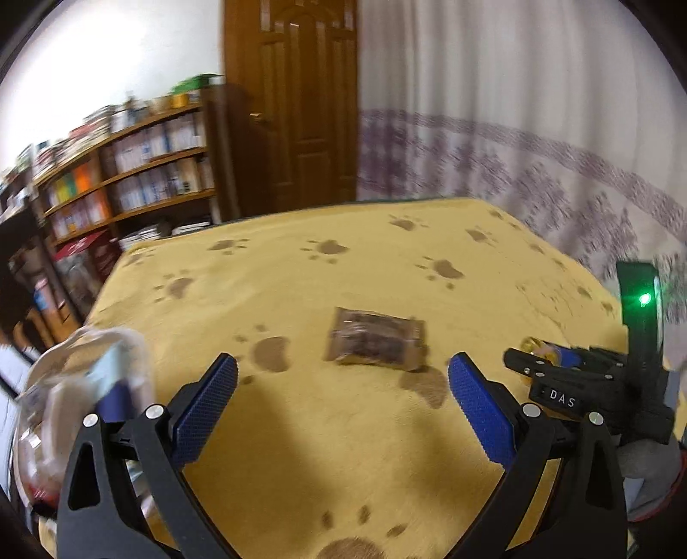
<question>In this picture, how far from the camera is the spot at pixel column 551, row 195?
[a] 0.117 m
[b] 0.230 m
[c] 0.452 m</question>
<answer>[c] 0.452 m</answer>
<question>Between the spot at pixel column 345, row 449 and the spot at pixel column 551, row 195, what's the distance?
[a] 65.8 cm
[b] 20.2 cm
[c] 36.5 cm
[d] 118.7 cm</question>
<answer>[a] 65.8 cm</answer>
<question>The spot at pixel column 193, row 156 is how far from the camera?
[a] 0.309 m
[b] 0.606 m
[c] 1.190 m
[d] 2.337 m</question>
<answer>[c] 1.190 m</answer>
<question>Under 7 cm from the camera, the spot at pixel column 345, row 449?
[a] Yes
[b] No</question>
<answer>[b] No</answer>
